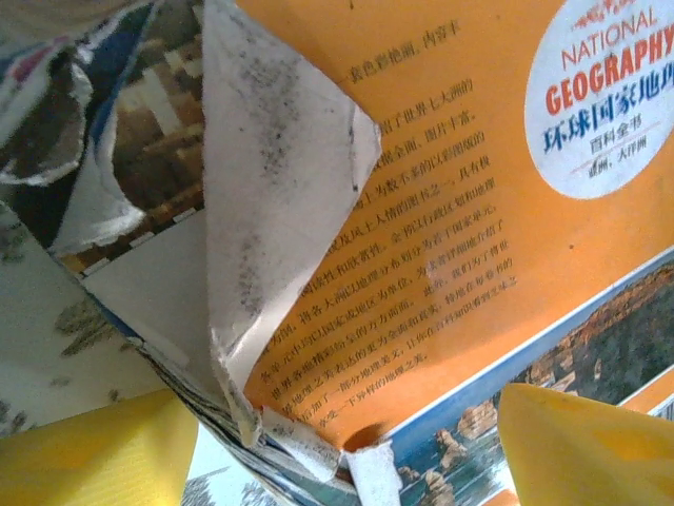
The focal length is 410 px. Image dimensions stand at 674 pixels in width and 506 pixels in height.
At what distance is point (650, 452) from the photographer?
0.221ft

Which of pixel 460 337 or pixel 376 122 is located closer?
pixel 376 122

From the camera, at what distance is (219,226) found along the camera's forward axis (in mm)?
68

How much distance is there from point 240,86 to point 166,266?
0.03 meters

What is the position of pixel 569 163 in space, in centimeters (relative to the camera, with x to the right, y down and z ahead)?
(5.2, -2.0, 9.3)

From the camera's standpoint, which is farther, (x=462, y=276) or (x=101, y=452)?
(x=462, y=276)

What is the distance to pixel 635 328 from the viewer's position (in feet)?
0.41

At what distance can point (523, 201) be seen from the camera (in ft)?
0.30

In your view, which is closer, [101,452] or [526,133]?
[101,452]

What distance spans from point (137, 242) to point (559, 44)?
0.09m

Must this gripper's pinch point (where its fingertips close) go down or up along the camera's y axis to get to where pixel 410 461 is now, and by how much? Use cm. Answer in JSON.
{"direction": "down", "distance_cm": 2.1}

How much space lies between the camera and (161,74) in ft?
0.20

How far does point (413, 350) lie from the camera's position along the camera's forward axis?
0.10 m

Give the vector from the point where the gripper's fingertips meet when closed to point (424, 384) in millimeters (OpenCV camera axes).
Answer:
(19, -2, 6)

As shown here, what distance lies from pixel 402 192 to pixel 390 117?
0.01m

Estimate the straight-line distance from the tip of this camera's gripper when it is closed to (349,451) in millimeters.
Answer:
14

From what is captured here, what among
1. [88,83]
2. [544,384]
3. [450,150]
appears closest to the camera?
[88,83]

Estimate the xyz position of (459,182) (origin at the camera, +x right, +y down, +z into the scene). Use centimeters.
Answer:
(2.5, -1.5, 8.4)

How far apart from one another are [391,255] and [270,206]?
28 mm

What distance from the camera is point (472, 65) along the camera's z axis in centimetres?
7.7

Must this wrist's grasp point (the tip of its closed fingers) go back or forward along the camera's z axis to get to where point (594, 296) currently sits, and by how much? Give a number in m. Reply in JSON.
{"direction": "forward", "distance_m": 0.019}

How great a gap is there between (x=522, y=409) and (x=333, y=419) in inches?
1.59

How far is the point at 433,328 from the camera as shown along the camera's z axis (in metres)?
0.10

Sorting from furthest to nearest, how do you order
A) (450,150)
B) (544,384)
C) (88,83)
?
(544,384)
(450,150)
(88,83)

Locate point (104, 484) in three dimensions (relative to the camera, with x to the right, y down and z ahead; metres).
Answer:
(-0.035, 0.034, 0.060)

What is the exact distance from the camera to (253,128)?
0.215 feet

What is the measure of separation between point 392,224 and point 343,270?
13 mm
